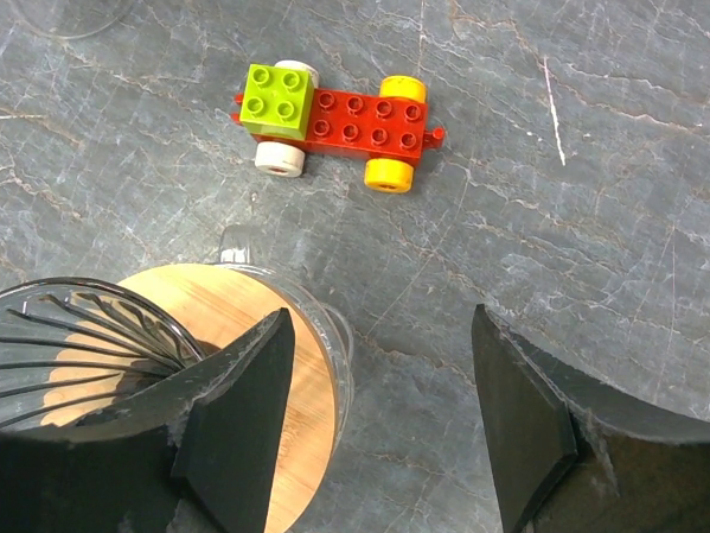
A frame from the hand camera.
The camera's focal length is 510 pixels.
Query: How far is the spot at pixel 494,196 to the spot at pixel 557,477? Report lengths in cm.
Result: Straight-line distance, the spot at pixel 494,196 to the spot at pixel 557,477: 24.3 cm.
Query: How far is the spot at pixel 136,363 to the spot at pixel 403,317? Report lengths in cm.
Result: Straight-line distance, the spot at pixel 136,363 to the spot at pixel 403,317: 14.8 cm.
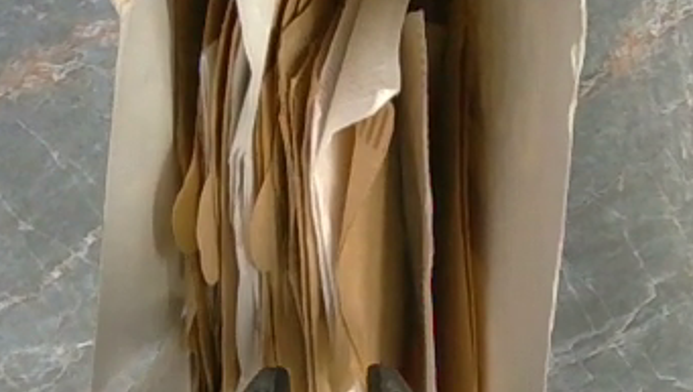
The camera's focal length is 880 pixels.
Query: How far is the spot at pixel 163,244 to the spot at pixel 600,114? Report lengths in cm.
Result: Straight-line distance, the spot at pixel 163,244 to the spot at pixel 600,114: 14.7 cm.
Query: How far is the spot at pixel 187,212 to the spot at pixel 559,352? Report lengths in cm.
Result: Straight-line distance, the spot at pixel 187,212 to the spot at pixel 559,352: 16.7 cm.
